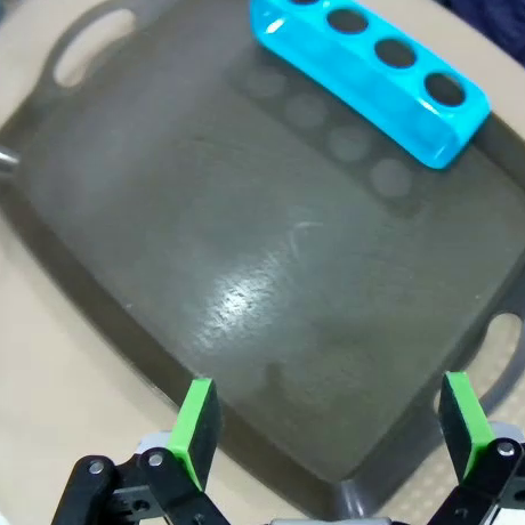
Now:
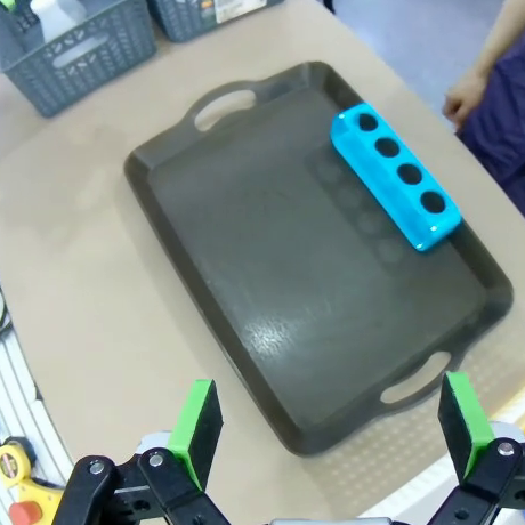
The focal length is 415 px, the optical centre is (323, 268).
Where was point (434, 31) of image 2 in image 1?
out of view
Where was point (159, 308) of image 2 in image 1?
[78, 362]
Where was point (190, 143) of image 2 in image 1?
[58, 108]
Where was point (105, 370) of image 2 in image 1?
[47, 463]
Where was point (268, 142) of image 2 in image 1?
[165, 68]
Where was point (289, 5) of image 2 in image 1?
out of view
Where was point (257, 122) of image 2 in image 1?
[144, 47]
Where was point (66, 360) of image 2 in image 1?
[1, 459]
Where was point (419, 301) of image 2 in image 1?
[453, 247]
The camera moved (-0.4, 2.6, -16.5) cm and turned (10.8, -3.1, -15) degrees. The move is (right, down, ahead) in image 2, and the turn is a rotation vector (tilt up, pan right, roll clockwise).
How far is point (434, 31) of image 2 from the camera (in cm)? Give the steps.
In image 1: out of view, so can't triangulate
Depth by eye ≈ 181.6 cm
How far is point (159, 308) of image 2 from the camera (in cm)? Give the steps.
In image 1: (78, 362)
Lens distortion: too large to triangulate
Depth by eye ≈ 41.9 cm
